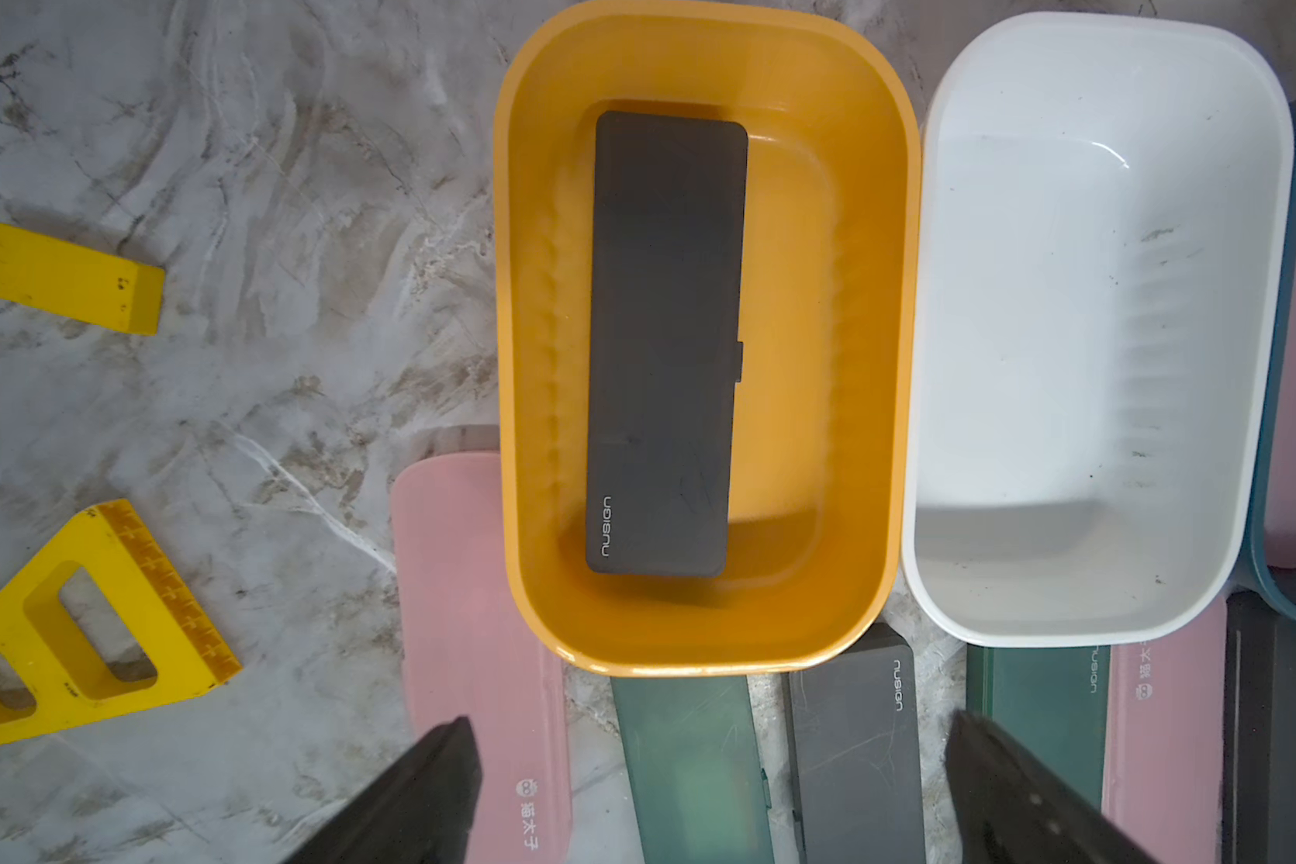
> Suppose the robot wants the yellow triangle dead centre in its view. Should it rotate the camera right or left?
Left.
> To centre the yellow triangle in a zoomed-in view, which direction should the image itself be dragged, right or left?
Right.
